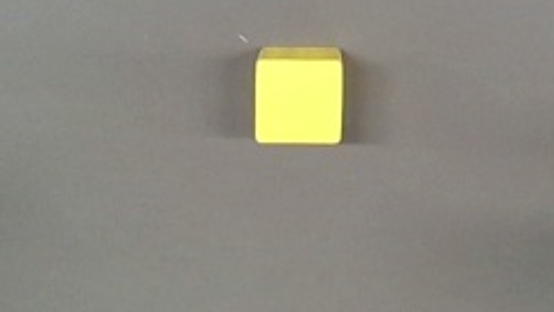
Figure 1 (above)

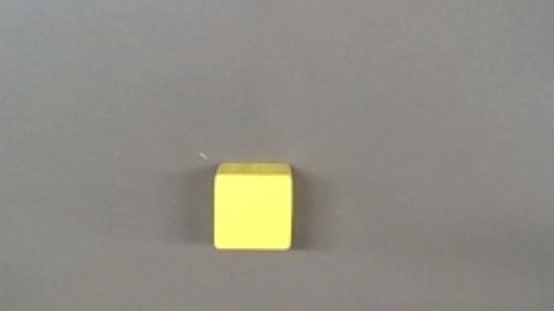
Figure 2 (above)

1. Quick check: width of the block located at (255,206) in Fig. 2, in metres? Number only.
0.052
